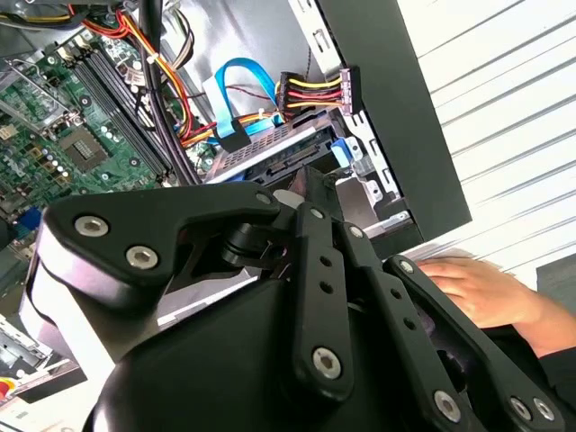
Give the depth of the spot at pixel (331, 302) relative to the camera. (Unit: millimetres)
Approx. 80 mm
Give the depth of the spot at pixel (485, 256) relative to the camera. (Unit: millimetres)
Approx. 470 mm
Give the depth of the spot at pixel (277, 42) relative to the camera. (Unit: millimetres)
Approx. 343 mm
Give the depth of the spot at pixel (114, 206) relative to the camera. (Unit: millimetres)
Approx. 80 mm
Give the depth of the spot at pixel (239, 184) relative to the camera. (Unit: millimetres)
Approx. 114 mm
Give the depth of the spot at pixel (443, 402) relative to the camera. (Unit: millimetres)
Approx. 67 mm
